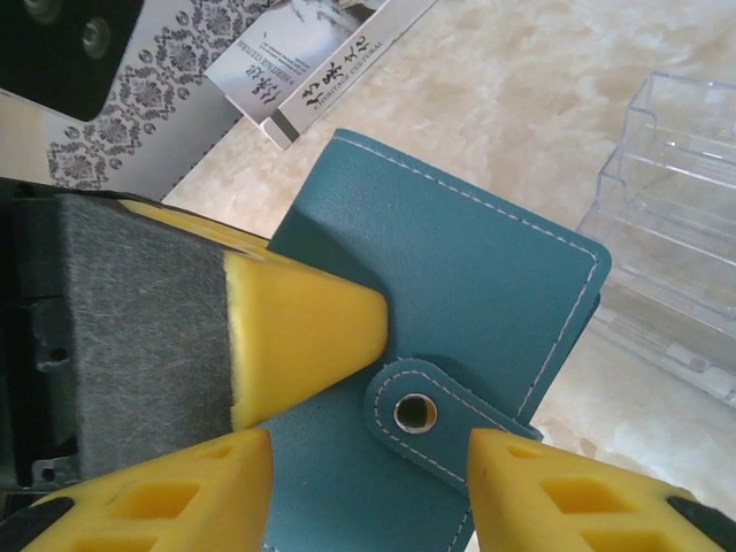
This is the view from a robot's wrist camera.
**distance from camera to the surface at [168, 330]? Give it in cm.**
8.7 cm.

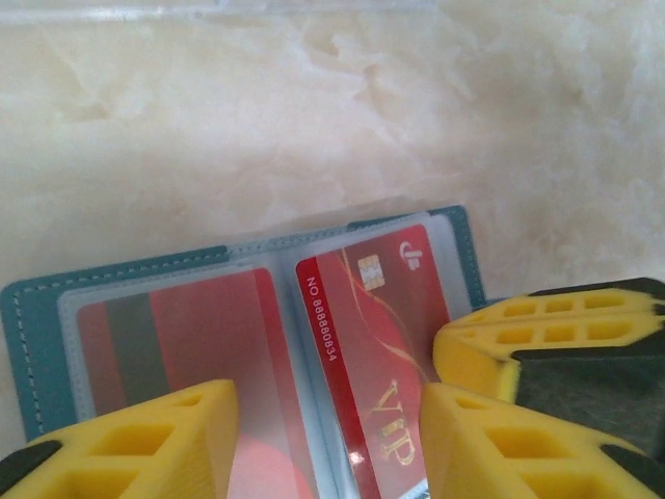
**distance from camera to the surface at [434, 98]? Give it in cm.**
17.7 cm.

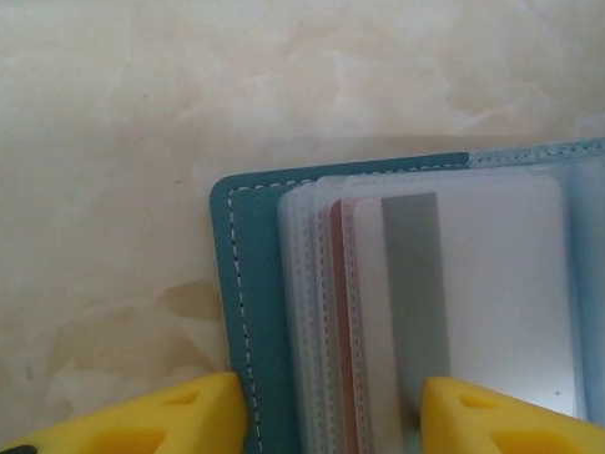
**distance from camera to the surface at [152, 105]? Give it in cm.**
9.1 cm.

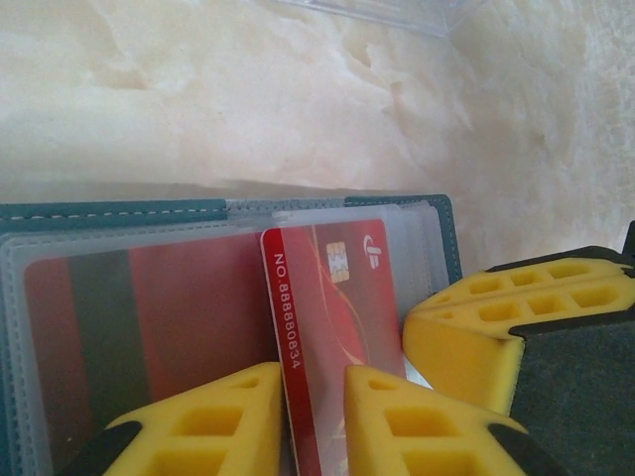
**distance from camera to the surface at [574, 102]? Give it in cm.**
28.1 cm.

